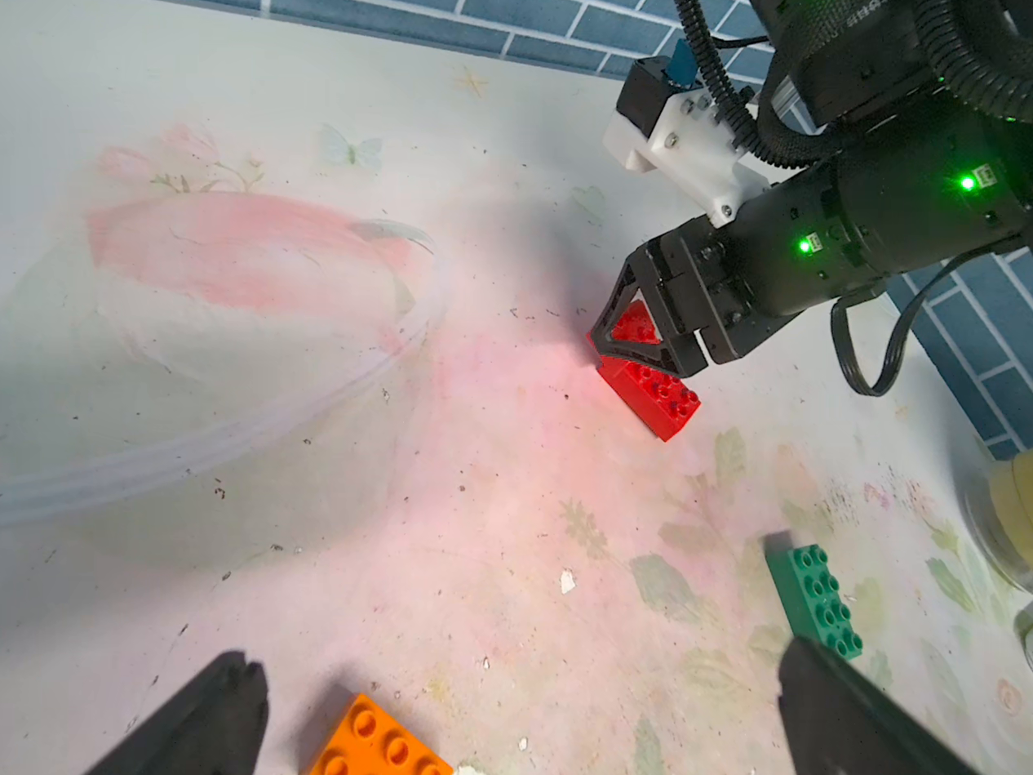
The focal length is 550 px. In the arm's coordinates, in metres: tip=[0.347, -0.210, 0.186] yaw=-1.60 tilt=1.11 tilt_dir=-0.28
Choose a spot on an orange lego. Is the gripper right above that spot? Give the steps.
Orange lego: at (378, 763)
Spot straight below the gripper: (331, 699)
Gap right in the image ≈ 0.019 m
Gap up in the image ≈ -0.020 m
Image right, in the arm's axes = (cos(yaw), sin(yaw)) = (cos(-1.60), sin(-1.60)) = (-0.029, -1.000)
Image up, in the arm's axes = (-sin(yaw), cos(yaw)) = (1.000, -0.029)
Move = gap right · image right + gap up · image up = 0.019 · (-0.029, -1.000) + (-0.020) · (1.000, -0.029) = (-0.021, -0.018) m
Goal = tip + move = (0.347, -0.210) + (-0.021, -0.018) = (0.326, -0.228) m
Length of the move = √((-0.021)² + (-0.018)²) = 0.028 m
Lined up (within 0.02 m)? 0.028 ≥ 0.02, so no
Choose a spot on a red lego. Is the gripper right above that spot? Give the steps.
Red lego: at (661, 399)
Spot straight below the gripper: (331, 699)
Gap right in the image ≈ 0.168 m
Gap up in the image ≈ 0.151 m
Image right, in the arm's axes = (cos(yaw), sin(yaw)) = (cos(-1.60), sin(-1.60)) = (-0.029, -1.000)
Image up, in the arm's axes = (-sin(yaw), cos(yaw)) = (1.000, -0.029)
Move = gap right · image right + gap up · image up = 0.168 · (-0.029, -1.000) + 0.151 · (1.000, -0.029) = (0.146, -0.172) m
Goal = tip + move = (0.347, -0.210) + (0.146, -0.172) = (0.493, -0.382) m
Length of the move = √(0.146² + (-0.172)²) = 0.226 m
Lined up (within 0.02 m)? 0.226 ≥ 0.02, so no
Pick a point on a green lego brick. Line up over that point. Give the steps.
Green lego brick: at (818, 613)
Spot straight below the gripper: (331, 699)
Gap right in the image ≈ 0.278 m
Gap up in the image ≈ 0.045 m
Image right, in the arm's axes = (cos(yaw), sin(yaw)) = (cos(-1.60), sin(-1.60)) = (-0.029, -1.000)
Image up, in the arm's axes = (-sin(yaw), cos(yaw)) = (1.000, -0.029)
Move = gap right · image right + gap up · image up = 0.278 · (-0.029, -1.000) + 0.045 · (1.000, -0.029) = (0.037, -0.279) m
Goal = tip + move = (0.347, -0.210) + (0.037, -0.279) = (0.384, -0.489) m
Length of the move = √(0.037² + (-0.279)²) = 0.281 m
Lined up already (within 0.02 m)? 0.281 ≥ 0.02, so no
